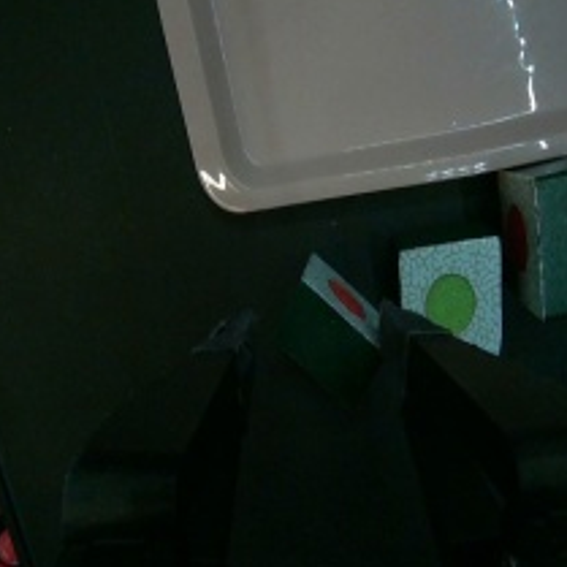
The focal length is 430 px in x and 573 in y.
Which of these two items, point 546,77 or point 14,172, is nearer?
point 546,77

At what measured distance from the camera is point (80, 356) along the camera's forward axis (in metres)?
0.204

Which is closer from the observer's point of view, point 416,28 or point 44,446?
point 416,28

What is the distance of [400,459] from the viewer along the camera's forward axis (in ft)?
0.629

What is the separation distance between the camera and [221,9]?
0.166 m

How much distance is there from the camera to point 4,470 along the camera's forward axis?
0.217 meters

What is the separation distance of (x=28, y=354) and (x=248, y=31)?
0.499 feet

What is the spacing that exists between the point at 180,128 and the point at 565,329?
0.569 ft

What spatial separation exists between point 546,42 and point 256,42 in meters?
0.108

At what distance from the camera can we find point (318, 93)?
6.50 inches

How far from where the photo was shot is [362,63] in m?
0.161

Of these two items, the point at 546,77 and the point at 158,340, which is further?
the point at 158,340

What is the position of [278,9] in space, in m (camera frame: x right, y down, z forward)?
(-0.002, -0.079, 0.162)

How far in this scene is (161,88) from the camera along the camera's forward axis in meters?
0.178

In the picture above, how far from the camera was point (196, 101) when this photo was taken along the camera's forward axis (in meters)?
0.166

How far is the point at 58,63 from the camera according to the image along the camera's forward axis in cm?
18.3

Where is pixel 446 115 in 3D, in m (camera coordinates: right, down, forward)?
(0.062, -0.048, 0.160)

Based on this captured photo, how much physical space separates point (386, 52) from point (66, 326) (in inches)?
6.60

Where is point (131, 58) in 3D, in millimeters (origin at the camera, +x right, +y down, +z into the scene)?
(-63, -71, 178)

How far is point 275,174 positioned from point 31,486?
17.2 centimetres

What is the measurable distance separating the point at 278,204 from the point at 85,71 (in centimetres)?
9.4
